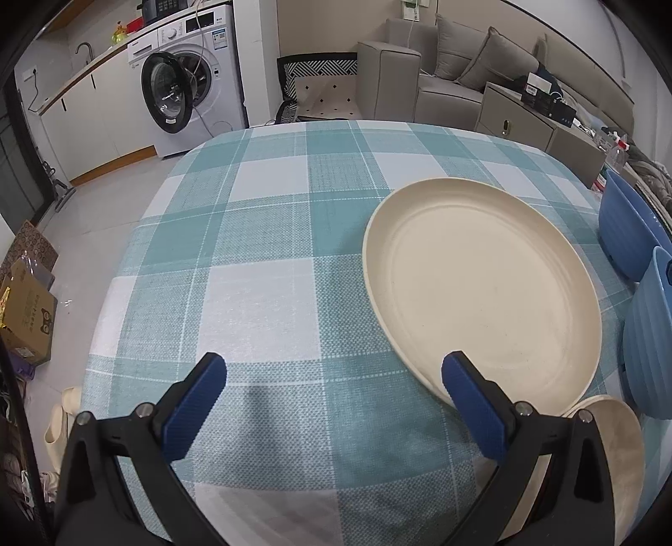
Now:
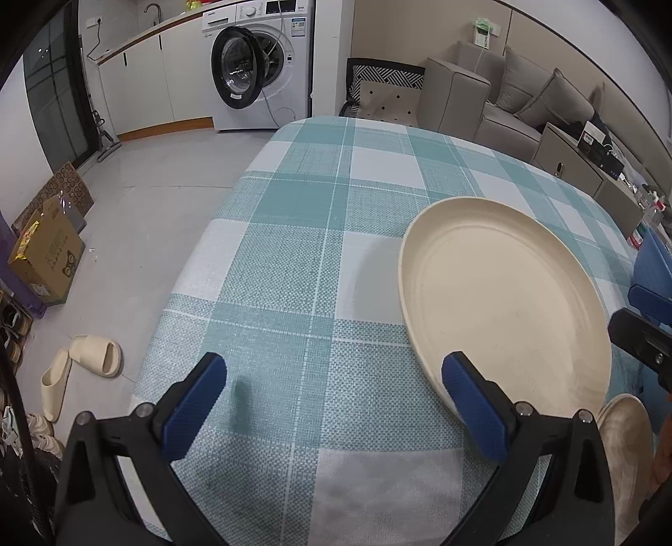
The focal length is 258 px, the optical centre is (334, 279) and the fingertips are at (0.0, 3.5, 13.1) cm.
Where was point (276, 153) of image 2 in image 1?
[168, 192]
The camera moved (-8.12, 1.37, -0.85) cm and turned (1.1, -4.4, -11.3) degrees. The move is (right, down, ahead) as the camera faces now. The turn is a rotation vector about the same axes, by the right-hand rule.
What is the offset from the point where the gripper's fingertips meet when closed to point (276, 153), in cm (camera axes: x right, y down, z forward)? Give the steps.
Match in image 1: (168, 192)
Lens distortion: too large to triangulate
Depth ≈ 25.9 cm
Right of the camera ≈ -6.4 cm
Down from the camera ≈ -14.0 cm
Offset = (right, down, depth) - fingertips = (-6.4, -14.0, 25.9) - (0.0, 3.5, 13.1) = (-6.4, -17.5, 12.8) cm
Between the fingers? no
